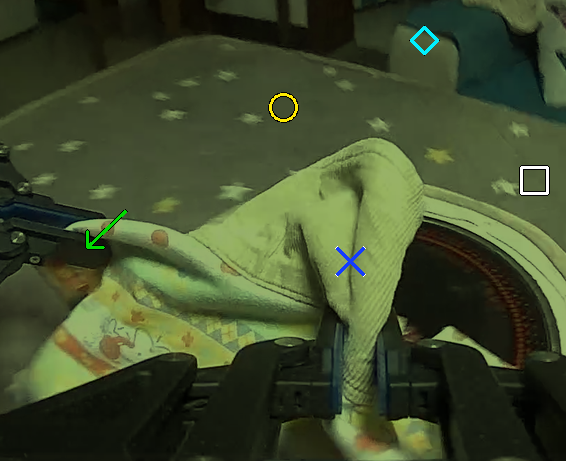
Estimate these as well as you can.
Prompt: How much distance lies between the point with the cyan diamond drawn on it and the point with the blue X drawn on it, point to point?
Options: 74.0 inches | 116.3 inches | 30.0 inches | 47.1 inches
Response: 47.1 inches

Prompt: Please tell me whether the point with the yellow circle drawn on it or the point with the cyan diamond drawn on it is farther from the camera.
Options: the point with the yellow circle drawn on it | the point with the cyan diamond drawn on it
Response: the point with the cyan diamond drawn on it

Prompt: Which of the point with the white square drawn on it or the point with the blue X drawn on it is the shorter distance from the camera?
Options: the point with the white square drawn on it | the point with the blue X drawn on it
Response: the point with the blue X drawn on it

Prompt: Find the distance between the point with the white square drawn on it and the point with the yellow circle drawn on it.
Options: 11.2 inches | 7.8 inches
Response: 11.2 inches

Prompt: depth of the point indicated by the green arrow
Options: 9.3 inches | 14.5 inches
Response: 9.3 inches

